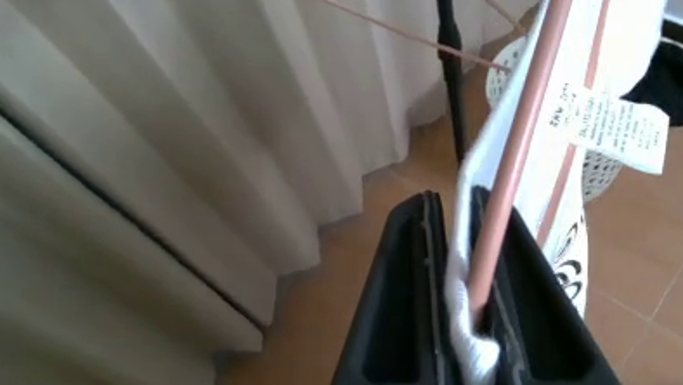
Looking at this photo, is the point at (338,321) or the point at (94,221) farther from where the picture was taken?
the point at (338,321)

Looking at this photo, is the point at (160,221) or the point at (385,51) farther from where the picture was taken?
the point at (385,51)

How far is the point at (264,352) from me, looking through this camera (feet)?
4.8 feet

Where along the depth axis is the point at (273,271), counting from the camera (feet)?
4.9 feet

